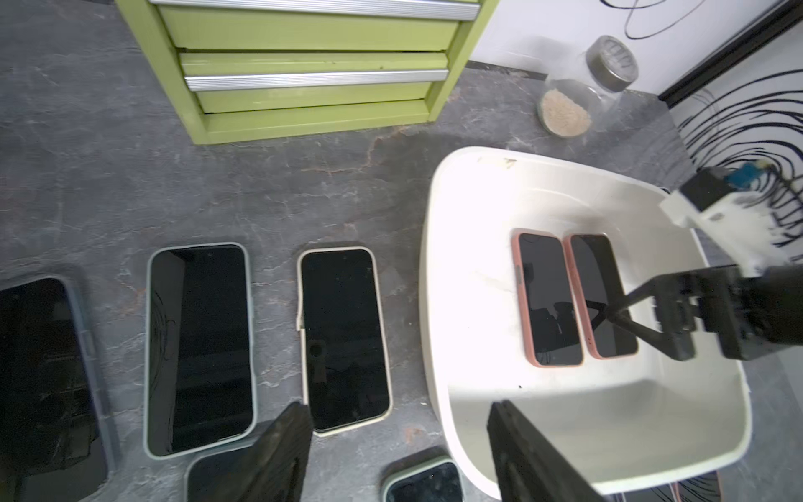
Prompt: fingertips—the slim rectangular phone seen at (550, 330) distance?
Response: 28.7 cm.

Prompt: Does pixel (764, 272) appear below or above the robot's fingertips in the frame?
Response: In the frame, pixel (764, 272) is above the robot's fingertips.

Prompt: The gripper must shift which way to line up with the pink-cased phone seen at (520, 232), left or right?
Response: Confirmed: right.

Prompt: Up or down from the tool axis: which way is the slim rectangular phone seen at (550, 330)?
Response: Go down.

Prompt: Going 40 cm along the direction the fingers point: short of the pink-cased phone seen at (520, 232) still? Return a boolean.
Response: false

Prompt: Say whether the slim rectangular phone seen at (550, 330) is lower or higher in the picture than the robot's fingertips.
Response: In the picture, the slim rectangular phone seen at (550, 330) appears higher than the robot's fingertips.

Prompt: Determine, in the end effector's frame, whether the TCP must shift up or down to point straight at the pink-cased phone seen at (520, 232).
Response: It's down.

